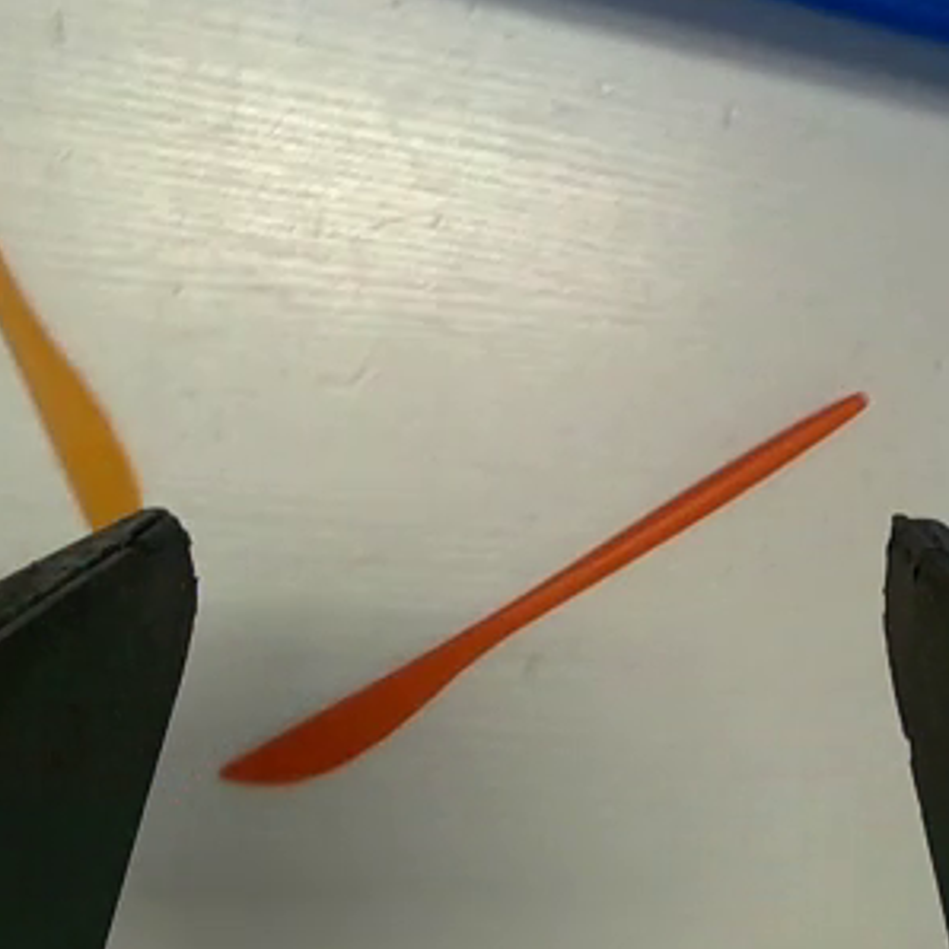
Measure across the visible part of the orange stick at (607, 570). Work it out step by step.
Actual size ≈ 16.1 cm
Edges: (256, 782), (802, 454)
Size in pixels = √((802 − 256)² + (782 − 454)²) = 637 px
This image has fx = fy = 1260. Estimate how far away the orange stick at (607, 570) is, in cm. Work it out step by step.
Depth = focal length × actual size / size in pixels = 1260 × 16.1 / 637 = 31.8 cm
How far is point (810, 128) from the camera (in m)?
0.335
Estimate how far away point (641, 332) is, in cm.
32.3
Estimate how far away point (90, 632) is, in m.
0.120
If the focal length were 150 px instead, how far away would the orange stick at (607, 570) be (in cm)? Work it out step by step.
Depth = focal length × actual size / size in pixels = 150 × 16.1 / 637 = 3.8 cm
